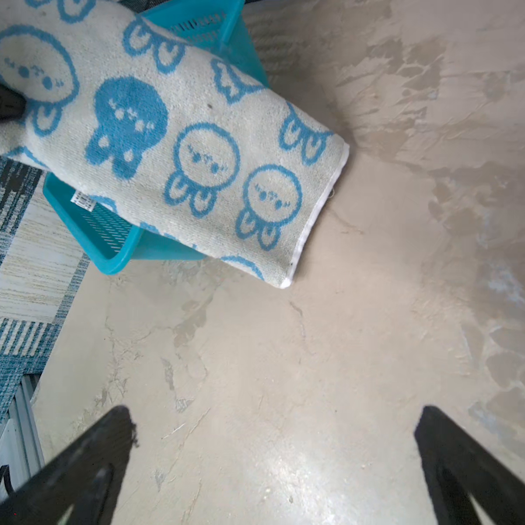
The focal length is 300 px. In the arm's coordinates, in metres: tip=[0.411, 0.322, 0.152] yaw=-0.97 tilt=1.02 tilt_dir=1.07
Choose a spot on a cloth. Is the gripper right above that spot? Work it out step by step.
Cloth: pixel (149, 124)
Spot straight below the gripper: (390, 408)
Gap right in the image ≈ -0.108 m
Gap up in the image ≈ 0.180 m
Image right, in the arm's axes = (cos(yaw), sin(yaw)) = (cos(-0.97), sin(-0.97)) = (0.565, -0.825)
Image up, in the arm's axes = (-sin(yaw), cos(yaw)) = (0.825, 0.565)
Move = gap right × image right + gap up × image up = -0.108 × (0.565, -0.825) + 0.180 × (0.825, 0.565) = (0.087, 0.191) m
Goal = tip + move = (0.411, 0.322) + (0.087, 0.191) = (0.498, 0.513) m
Length of the move = √(0.087² + 0.191²) = 0.210 m
Lined up (within 0.02 m)? 0.210 ≥ 0.02, so no
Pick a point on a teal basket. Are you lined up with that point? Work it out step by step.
Teal basket: pixel (205, 22)
Spot straight below the gripper: (390, 408)
Gap right in the image ≈ -0.106 m
Gap up in the image ≈ 0.335 m
Image right, in the arm's axes = (cos(yaw), sin(yaw)) = (cos(-0.97), sin(-0.97)) = (0.565, -0.825)
Image up, in the arm's axes = (-sin(yaw), cos(yaw)) = (0.825, 0.565)
Move = gap right × image right + gap up × image up = -0.106 × (0.565, -0.825) + 0.335 × (0.825, 0.565) = (0.216, 0.277) m
Goal = tip + move = (0.411, 0.322) + (0.216, 0.277) = (0.627, 0.599) m
Length of the move = √(0.216² + 0.277²) = 0.351 m
Lined up (within 0.02 m)? 0.351 ≥ 0.02, so no
